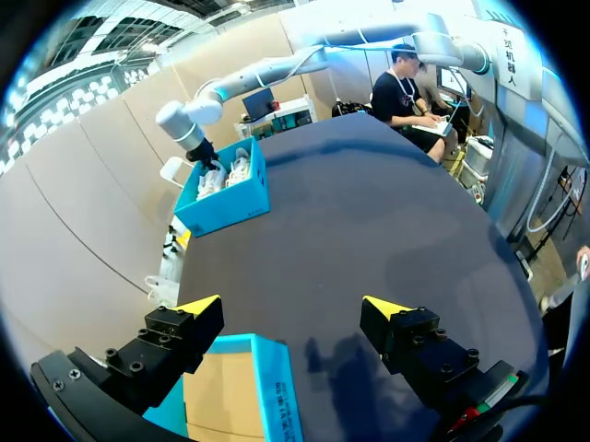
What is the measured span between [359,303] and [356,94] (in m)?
2.403

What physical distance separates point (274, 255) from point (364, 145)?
59.2 cm

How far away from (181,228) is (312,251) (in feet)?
7.307

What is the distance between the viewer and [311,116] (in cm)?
170.7

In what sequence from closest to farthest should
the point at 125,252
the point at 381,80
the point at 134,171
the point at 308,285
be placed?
1. the point at 308,285
2. the point at 381,80
3. the point at 125,252
4. the point at 134,171

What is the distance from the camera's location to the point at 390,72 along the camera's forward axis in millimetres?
970

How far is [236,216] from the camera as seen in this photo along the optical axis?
620 mm

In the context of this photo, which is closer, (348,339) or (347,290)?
(348,339)

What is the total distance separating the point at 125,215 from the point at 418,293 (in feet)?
7.018

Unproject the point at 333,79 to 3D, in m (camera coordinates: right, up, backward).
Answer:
(0.476, 1.724, -1.789)

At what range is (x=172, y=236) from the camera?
2015 mm

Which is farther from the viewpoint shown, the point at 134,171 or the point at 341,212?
the point at 134,171

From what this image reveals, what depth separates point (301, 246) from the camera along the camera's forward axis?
0.505m

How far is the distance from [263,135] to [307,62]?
5.006 ft

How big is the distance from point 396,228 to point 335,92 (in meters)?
2.187

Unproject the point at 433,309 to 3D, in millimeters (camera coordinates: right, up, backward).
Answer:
(288, -172, -294)

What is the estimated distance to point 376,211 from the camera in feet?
1.655

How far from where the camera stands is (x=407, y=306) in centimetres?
32.2

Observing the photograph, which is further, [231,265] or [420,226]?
[231,265]

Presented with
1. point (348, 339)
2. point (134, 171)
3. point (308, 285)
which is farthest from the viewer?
point (134, 171)

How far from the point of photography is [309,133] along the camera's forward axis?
95.5cm

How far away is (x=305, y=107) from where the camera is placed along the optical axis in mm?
1620

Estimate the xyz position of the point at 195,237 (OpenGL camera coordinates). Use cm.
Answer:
(-35.9, -4.2, -65.9)
